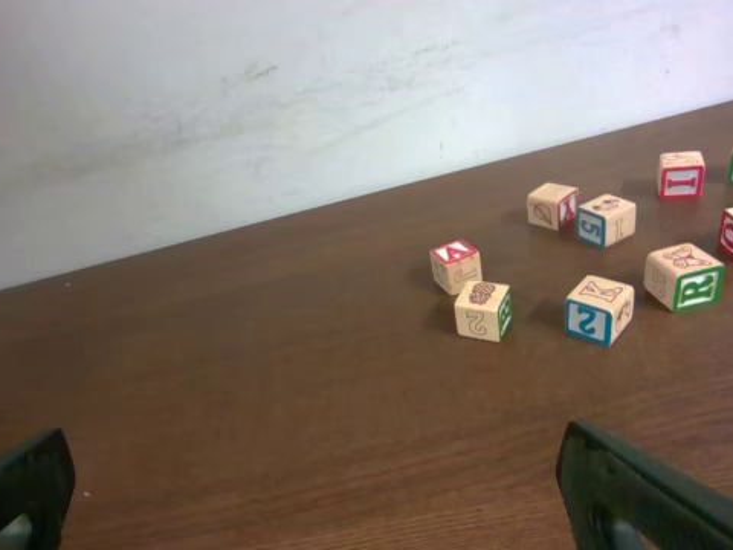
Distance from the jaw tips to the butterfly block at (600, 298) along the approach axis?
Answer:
20.5 centimetres
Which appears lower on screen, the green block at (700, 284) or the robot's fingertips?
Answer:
the robot's fingertips
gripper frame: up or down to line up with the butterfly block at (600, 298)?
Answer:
down
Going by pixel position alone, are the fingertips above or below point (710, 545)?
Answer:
above
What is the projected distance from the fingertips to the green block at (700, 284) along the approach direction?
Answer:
21.2 centimetres
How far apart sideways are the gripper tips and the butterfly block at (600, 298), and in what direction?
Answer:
right 17.9 centimetres
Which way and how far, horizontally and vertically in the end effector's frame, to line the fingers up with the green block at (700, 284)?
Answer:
right 24.6 centimetres, down 7.2 centimetres
